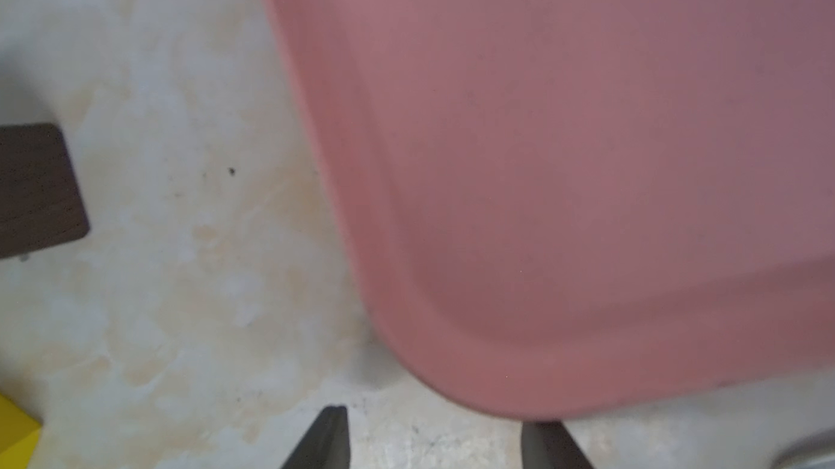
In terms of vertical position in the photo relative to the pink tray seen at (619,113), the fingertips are further down.
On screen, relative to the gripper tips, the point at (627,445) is lower.
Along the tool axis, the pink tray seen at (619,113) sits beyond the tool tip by 0.021 meters.
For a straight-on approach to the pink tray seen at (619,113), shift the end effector 0.038 meters right and 0.062 meters up.
